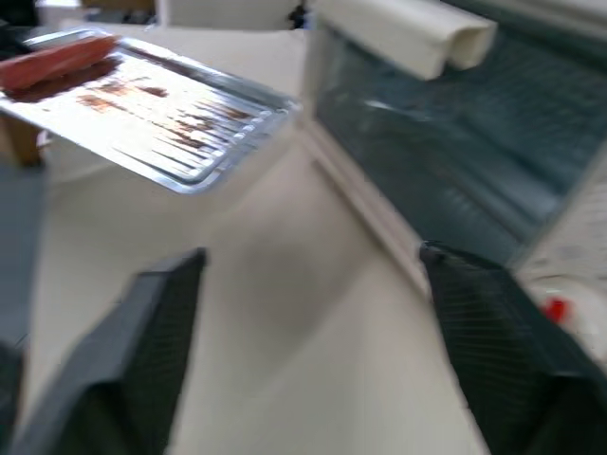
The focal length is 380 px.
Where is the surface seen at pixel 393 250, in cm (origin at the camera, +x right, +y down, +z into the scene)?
(7.2, 1.8, 28.3)

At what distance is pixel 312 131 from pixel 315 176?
4.6 cm

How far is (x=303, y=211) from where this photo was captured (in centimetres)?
33.3

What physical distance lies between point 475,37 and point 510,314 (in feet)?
0.487

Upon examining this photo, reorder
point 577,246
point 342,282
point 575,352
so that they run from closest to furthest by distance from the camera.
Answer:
point 575,352 → point 577,246 → point 342,282

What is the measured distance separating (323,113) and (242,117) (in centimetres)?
7.5

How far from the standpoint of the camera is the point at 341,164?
328 mm

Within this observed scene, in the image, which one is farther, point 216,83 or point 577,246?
point 216,83

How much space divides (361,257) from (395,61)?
0.153 meters

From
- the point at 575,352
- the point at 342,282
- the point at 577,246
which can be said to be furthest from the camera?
the point at 342,282

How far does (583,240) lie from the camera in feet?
0.547

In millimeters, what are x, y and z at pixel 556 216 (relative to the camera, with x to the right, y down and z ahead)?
(126, -5, 180)

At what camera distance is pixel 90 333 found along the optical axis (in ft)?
0.206

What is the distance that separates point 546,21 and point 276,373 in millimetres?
221

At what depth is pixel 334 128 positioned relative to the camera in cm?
33.5

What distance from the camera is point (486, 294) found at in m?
0.070

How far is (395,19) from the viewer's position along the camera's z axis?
187 millimetres

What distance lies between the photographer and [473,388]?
0.239 ft

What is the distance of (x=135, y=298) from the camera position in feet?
0.227

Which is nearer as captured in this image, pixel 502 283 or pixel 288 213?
pixel 502 283

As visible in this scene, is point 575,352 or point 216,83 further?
point 216,83

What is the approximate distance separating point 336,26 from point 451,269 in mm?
203

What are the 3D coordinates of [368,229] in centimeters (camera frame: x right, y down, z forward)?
(6.1, 0.2, 32.6)
